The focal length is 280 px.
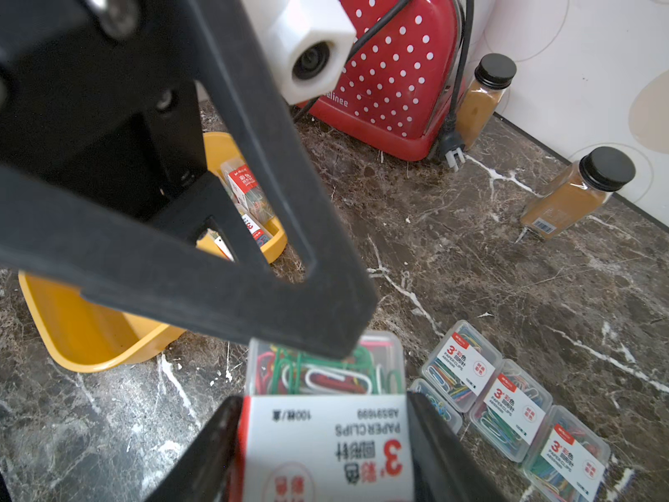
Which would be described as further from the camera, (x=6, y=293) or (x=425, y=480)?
(x=6, y=293)

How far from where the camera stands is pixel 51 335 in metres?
0.229

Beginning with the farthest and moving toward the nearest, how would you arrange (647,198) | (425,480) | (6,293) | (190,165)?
(647,198), (6,293), (190,165), (425,480)

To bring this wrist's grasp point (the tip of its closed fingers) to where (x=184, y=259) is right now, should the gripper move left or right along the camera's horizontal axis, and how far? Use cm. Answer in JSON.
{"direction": "left", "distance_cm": 2.1}

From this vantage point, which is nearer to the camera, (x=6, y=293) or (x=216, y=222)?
(x=216, y=222)

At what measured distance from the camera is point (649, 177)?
0.399 meters

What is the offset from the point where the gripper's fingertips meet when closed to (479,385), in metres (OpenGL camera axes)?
(0.141, -0.070, -0.179)

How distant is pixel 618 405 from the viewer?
29.8 centimetres

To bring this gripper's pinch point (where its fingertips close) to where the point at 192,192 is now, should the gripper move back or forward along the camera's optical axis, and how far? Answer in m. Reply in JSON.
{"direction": "forward", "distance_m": 0.025}

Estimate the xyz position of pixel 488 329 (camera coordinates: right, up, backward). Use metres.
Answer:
(0.172, -0.081, -0.320)

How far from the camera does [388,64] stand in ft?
0.998

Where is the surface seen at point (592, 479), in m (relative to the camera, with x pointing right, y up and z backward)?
(0.223, -0.185, -0.251)

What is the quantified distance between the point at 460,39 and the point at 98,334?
0.450 meters

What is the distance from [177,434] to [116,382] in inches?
3.22

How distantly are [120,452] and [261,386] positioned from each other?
0.288 m

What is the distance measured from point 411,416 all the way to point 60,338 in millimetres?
301

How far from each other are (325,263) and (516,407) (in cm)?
30.5

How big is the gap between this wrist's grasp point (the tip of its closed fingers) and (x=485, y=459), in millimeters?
267

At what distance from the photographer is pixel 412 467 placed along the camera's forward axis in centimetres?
8.2

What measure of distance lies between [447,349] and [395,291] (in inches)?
3.06

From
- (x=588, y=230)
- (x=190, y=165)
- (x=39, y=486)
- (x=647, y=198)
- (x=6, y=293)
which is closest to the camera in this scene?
(x=190, y=165)

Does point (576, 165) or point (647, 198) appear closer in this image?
point (576, 165)

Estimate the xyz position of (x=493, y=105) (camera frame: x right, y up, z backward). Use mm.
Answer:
(194, 167, -350)

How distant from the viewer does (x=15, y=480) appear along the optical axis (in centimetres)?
24.3

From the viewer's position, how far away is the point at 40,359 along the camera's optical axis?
28.0 cm

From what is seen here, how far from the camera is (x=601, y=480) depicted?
0.272 metres

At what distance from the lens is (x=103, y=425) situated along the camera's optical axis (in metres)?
0.262
